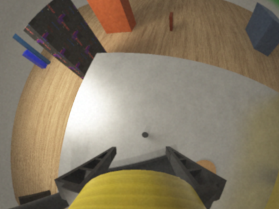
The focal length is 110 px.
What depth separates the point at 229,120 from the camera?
295mm

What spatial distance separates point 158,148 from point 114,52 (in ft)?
5.525

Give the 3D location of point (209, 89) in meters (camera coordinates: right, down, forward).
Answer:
(0.247, -0.056, 0.343)

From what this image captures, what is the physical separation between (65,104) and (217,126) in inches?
74.75

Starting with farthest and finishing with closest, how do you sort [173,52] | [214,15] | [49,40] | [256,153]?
[214,15] > [173,52] > [49,40] > [256,153]

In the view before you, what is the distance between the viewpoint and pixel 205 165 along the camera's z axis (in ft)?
0.891

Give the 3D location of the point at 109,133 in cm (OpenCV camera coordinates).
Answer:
(-10.4, 9.8, 37.6)

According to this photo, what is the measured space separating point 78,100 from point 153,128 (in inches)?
13.48

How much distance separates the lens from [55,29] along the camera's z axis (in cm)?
65.2

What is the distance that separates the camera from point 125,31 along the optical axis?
5.658 feet

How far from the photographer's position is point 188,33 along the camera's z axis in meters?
1.454

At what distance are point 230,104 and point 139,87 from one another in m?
0.340

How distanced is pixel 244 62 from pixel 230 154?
1.744m

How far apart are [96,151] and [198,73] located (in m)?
0.471

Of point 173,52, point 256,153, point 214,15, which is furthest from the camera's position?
point 214,15

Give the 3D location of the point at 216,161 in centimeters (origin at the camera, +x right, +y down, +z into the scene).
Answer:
(24.4, 17.8, 26.9)

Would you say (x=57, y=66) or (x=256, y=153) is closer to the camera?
(x=256, y=153)

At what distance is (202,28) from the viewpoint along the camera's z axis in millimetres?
1445

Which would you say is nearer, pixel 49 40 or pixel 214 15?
pixel 49 40

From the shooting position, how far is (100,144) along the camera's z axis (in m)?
0.370

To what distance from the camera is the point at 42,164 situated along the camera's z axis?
1342mm

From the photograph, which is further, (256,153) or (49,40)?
(49,40)

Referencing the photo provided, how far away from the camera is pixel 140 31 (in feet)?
5.464
